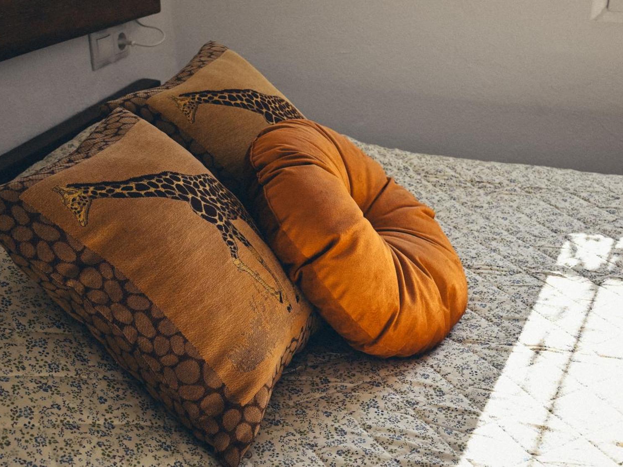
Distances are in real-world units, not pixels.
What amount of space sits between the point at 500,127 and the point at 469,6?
44 centimetres

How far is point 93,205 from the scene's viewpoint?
0.83 metres

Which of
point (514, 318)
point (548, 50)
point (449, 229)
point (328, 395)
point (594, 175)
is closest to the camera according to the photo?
point (328, 395)

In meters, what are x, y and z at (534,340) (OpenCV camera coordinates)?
(0.39, 0.19, 1.13)

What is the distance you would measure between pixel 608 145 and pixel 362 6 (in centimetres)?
101

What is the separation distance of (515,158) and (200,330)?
6.05 feet

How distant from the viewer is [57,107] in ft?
5.16

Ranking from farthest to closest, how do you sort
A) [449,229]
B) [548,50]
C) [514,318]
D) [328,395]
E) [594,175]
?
[548,50], [594,175], [449,229], [514,318], [328,395]

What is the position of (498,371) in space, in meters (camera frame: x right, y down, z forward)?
(0.31, 0.23, 1.06)

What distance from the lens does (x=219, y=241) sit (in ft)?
2.95

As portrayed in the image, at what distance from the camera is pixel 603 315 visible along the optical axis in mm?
1198

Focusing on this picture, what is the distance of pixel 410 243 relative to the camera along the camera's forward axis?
47.2 inches

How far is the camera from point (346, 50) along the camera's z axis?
7.83 ft

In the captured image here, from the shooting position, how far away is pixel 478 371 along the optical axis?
106cm

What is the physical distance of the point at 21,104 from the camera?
1435mm

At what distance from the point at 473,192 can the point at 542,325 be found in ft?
1.89

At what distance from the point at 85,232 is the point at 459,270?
690mm

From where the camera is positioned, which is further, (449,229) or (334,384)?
(449,229)

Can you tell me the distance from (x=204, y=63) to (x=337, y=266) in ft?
2.19

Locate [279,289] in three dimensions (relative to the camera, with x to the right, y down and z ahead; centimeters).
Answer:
(-5, 8, 96)

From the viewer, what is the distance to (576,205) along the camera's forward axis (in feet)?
5.30

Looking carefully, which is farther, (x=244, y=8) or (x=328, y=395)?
(x=244, y=8)

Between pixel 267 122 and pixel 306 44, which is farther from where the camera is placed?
pixel 306 44
